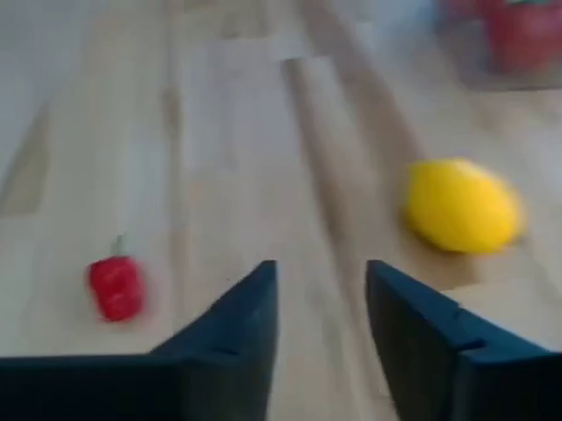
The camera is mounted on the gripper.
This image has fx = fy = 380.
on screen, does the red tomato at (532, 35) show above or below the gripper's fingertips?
above

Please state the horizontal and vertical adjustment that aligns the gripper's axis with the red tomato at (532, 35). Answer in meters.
0.177 right, 0.082 up

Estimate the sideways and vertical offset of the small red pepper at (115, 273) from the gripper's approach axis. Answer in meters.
0.107 left, 0.048 down

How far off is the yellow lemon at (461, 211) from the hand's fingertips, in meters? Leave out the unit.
0.135

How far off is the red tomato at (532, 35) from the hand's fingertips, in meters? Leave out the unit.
0.302

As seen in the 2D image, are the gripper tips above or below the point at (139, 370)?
above

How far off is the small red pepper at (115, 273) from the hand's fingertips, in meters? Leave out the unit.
0.145

